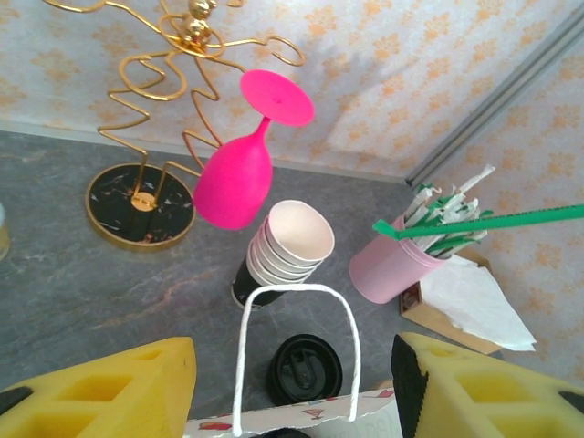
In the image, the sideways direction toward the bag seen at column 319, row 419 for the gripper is right.
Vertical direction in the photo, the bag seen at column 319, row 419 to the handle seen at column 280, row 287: up.
